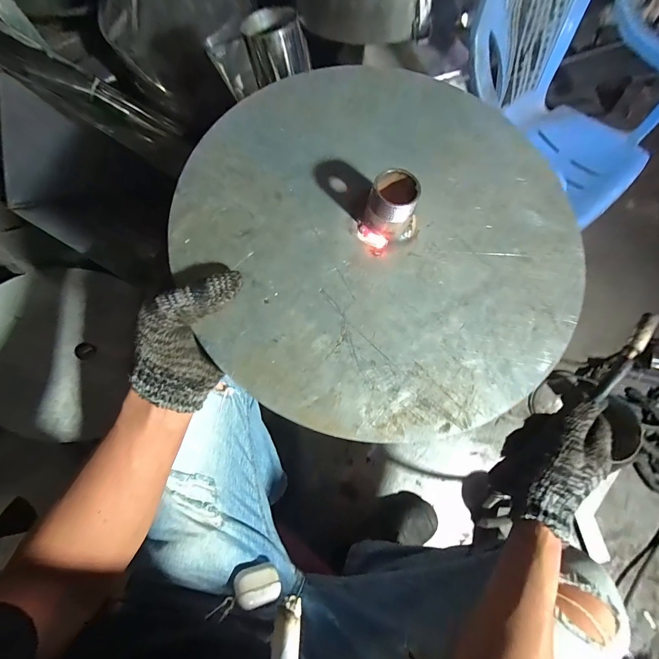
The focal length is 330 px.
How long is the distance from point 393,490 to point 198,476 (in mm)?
525

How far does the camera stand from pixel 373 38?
2.405 feet

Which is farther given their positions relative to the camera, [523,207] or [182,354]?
[523,207]

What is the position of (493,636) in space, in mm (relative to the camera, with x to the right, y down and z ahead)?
(173, 324, 338)

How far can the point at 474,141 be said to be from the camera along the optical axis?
1.152 feet

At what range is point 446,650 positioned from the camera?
14.42 inches

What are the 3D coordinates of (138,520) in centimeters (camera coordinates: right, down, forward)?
(-19.2, 19.3, 33.4)

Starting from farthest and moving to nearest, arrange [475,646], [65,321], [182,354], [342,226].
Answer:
[65,321], [475,646], [342,226], [182,354]

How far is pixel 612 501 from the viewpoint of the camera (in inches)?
30.20

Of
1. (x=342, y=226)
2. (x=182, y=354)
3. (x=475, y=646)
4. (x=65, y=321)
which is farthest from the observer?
(x=65, y=321)

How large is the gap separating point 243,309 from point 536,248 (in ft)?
0.93

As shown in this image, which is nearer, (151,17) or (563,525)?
(563,525)

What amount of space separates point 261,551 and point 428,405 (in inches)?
14.85

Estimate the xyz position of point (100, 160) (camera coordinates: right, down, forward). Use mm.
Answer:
(-416, -306, 623)

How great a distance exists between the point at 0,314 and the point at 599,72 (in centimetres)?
177.0

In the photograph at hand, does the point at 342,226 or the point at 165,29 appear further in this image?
the point at 165,29

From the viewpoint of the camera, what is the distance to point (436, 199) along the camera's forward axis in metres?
0.32

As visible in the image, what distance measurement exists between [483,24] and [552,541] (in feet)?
2.57

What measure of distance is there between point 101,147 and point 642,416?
4.278 feet

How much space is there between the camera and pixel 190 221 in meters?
0.31

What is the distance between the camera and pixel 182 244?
0.30 meters

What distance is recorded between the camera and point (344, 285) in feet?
0.98

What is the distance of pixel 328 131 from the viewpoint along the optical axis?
0.35 meters
